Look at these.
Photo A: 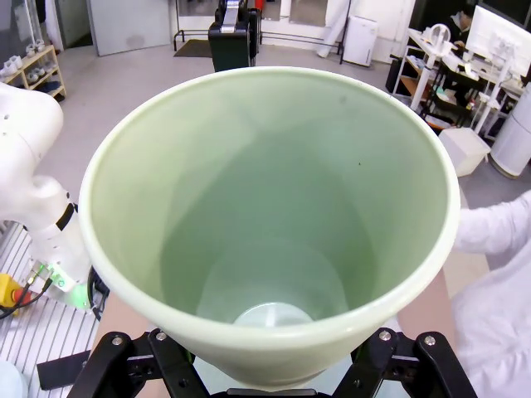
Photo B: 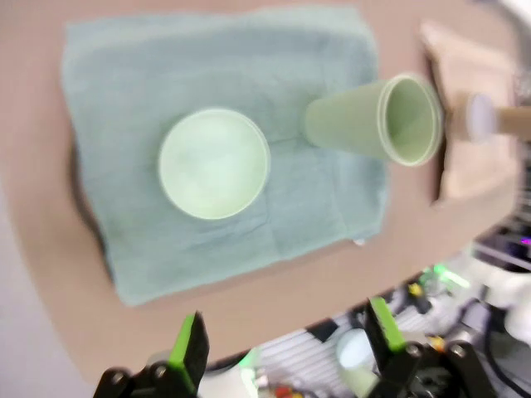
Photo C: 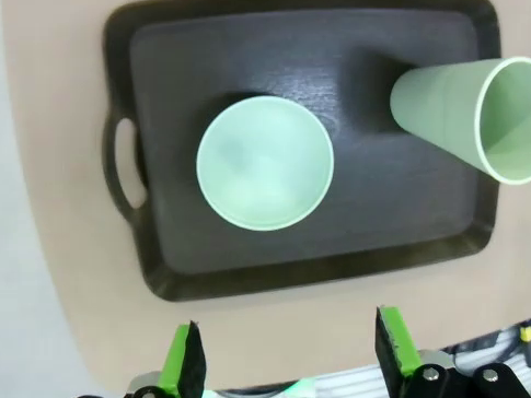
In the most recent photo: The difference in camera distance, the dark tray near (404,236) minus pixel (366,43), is 0.09 m.
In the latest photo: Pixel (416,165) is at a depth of 0.44 m.
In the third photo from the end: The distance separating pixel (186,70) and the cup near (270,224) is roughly 3.19 m.
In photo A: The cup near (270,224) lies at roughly 0.14 m from the camera.
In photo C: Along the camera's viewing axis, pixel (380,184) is 0.44 m out.
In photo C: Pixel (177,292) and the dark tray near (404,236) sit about 0.28 m from each other.
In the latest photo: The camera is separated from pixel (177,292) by 0.41 m.
